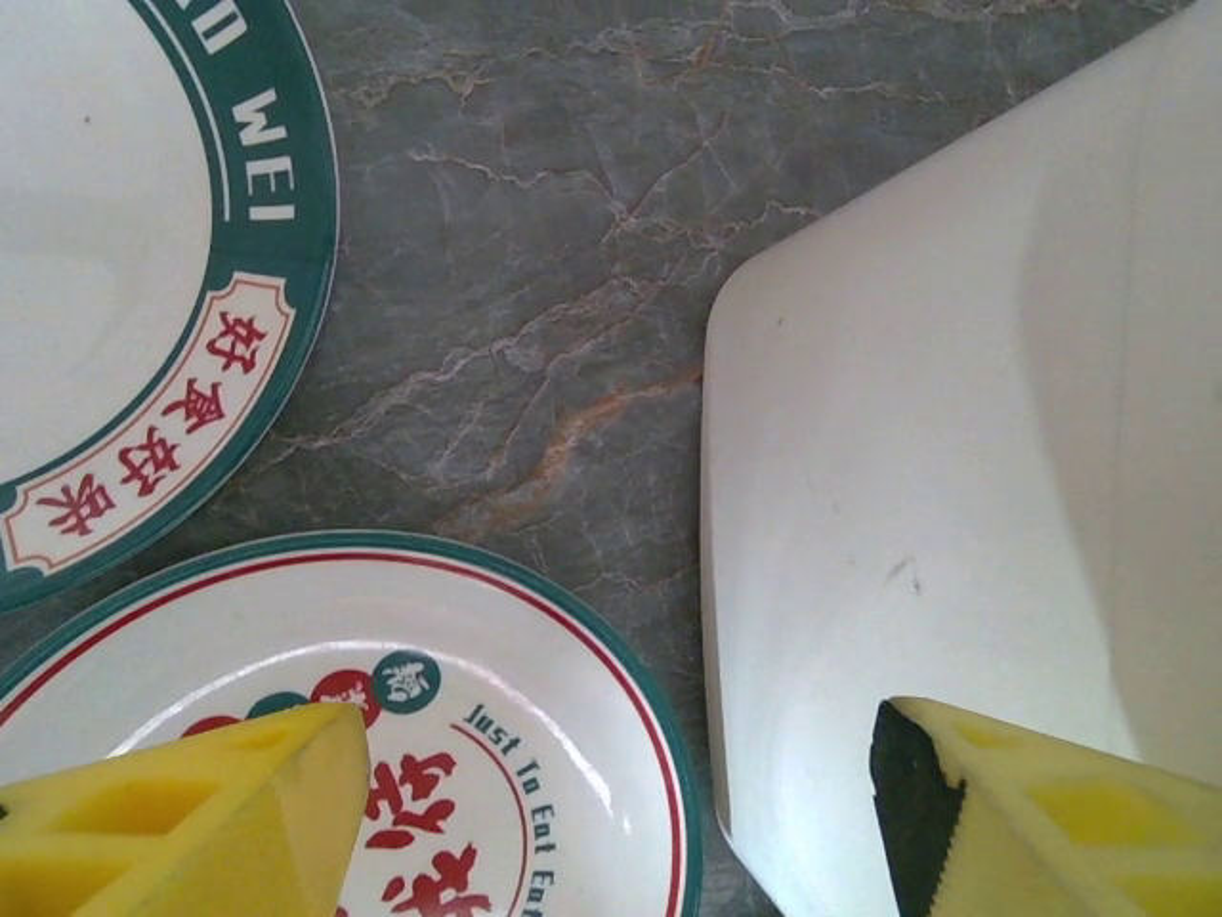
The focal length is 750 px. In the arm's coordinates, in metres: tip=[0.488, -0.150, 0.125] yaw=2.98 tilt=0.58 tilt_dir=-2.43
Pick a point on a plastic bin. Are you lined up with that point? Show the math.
Plastic bin: at (955, 423)
Spot straight below the gripper: (467, 600)
Error right in the picture ≈ 0.068 m
Error up in the picture ≈ 0.039 m
Picture right, in the arm's axes = (cos(yaw), sin(yaw)) = (cos(2.98), sin(2.98)) = (-0.987, 0.161)
Picture up, in the arm's axes = (-sin(yaw), cos(yaw)) = (-0.161, -0.987)
Move = error right × picture right + error up × picture up = 0.068 × (-0.987, 0.161) + 0.039 × (-0.161, -0.987) = (-0.073, -0.028) m
Goal = tip + move = (0.488, -0.150) + (-0.073, -0.028) = (0.415, -0.178) m
Length of the move = √((-0.073)² + (-0.028)²) = 0.078 m
Lined up (within 0.02 m)? 0.078 ≥ 0.02, so no
